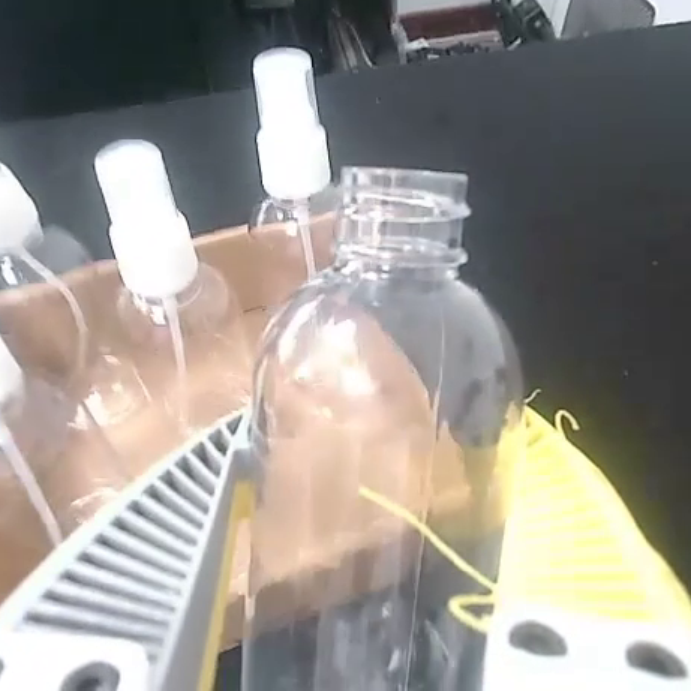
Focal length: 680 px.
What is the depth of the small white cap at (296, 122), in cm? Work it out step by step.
Real size ≈ 1.8 cm
Endpoints: (259, 127), (318, 120)
Apparent size = sqrt((318 - 259)^2 + (127 - 120)^2) = 59 px
Distance from the camera = focal length * real size / apparent size = 680 * 1.8 / 59 = 20.7 cm
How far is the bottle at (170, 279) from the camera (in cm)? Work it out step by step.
Real size ≈ 3.2 cm
Endpoints: (118, 304), (206, 263)
Apparent size = sqrt((206 - 118)^2 + (304 - 263)^2) = 97 px
Distance from the camera = focal length * real size / apparent size = 680 * 3.2 / 97 = 22.4 cm
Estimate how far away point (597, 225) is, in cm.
39.9
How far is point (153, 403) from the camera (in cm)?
31.4
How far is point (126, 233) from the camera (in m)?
0.18
